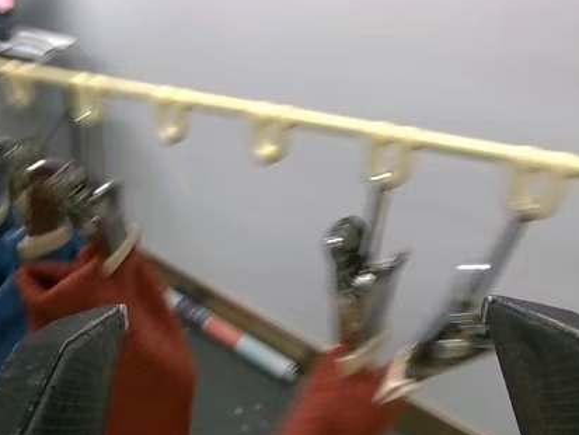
Input: depth from camera for the spot at pixel (35, 267)
I need it in millimeters.
Output: Roughly 223 millimetres from the viewpoint.
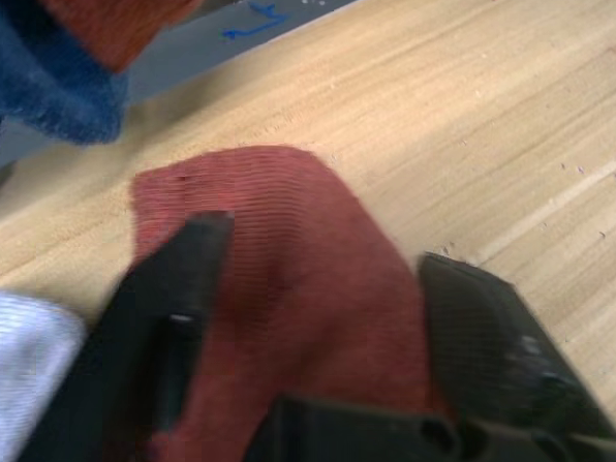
Input: depth from camera for the spot at pixel (553, 170)
I need it in millimeters.
Output: Roughly 137 millimetres from the viewpoint.
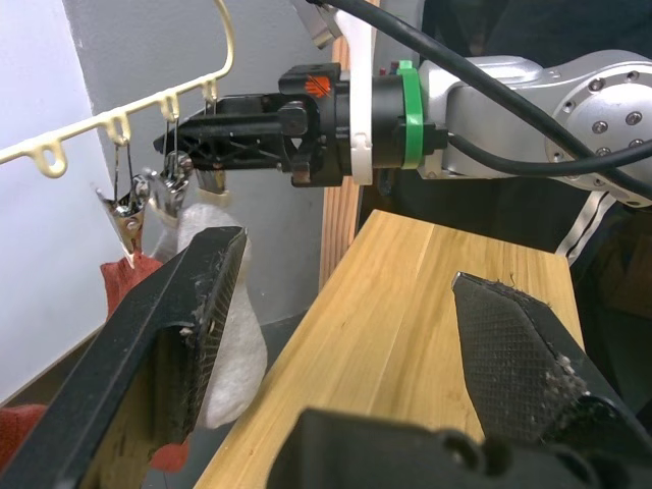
Input: depth from camera for the spot at pixel (217, 302)
I need it in millimeters.
Output: Roughly 73 millimetres from the viewpoint.
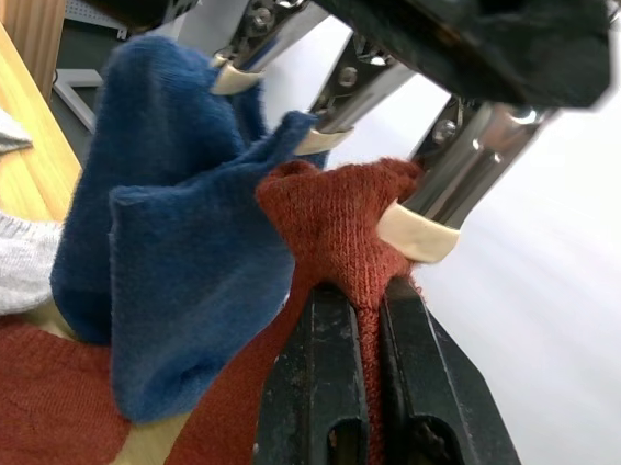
Input: depth from camera for the spot at pixel (388, 69)
I need it in millimeters.
Output: Roughly 121 millimetres from the viewpoint.
